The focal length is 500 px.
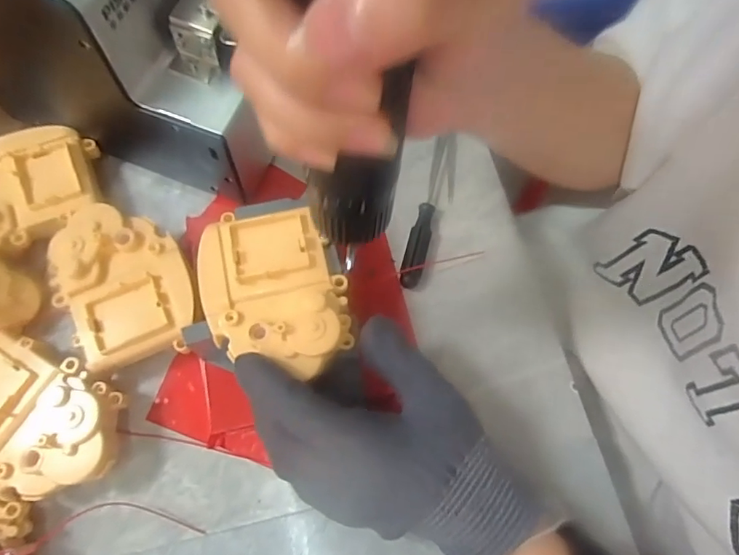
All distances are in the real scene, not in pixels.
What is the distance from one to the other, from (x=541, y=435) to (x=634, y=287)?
0.114m

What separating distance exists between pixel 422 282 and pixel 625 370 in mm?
138

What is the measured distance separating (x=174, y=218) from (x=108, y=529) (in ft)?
0.633

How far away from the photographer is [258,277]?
266 millimetres

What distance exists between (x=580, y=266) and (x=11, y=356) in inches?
14.18

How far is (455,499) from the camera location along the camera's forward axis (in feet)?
0.769

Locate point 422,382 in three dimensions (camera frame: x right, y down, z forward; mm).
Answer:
(26, 52, 250)

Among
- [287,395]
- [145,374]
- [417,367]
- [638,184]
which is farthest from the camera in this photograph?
[145,374]

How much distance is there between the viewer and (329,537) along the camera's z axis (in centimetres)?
27.7

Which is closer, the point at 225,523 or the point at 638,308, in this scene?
the point at 225,523

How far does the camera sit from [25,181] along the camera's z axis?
0.308 m

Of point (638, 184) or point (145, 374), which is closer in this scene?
point (638, 184)

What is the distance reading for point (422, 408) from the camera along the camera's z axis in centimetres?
24.3

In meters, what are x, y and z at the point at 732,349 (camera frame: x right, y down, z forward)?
(0.170, 0.034, 0.239)

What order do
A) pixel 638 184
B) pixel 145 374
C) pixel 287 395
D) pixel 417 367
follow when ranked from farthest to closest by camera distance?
pixel 145 374 > pixel 638 184 > pixel 417 367 > pixel 287 395

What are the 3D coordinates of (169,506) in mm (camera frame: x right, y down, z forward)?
(-112, 128, 279)

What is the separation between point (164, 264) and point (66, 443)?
108 millimetres

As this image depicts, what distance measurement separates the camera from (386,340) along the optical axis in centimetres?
25.8

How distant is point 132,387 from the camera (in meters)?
0.304

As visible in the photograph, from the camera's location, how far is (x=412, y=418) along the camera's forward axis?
24.0cm

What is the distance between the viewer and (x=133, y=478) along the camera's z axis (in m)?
0.284

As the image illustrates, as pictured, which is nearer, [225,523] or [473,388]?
[225,523]

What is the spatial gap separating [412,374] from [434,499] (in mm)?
58
